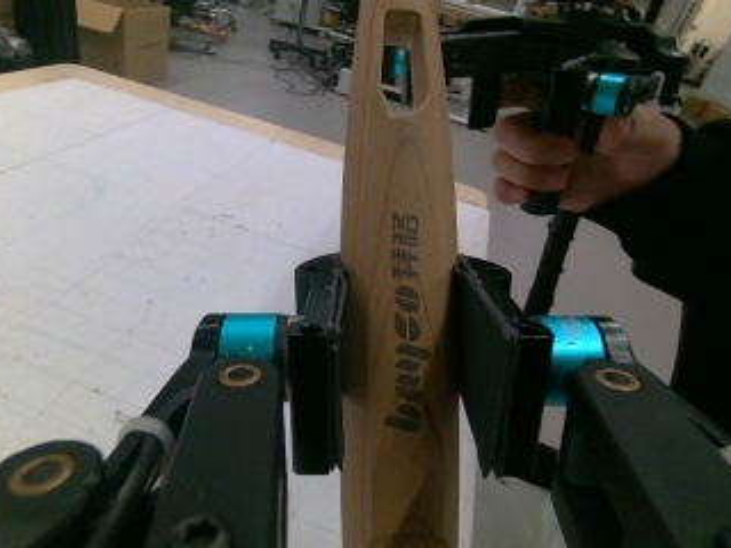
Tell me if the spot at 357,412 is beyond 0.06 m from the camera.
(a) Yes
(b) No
(a)
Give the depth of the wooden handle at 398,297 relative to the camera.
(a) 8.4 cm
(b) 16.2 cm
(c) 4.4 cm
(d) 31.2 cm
(a)
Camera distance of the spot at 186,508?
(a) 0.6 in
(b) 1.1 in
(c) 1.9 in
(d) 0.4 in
(c)
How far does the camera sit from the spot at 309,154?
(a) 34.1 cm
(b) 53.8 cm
(b)
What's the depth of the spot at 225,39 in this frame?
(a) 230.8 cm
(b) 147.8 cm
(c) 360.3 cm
(c)
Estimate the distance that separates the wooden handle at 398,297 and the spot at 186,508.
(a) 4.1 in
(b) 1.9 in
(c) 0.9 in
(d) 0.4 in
(b)
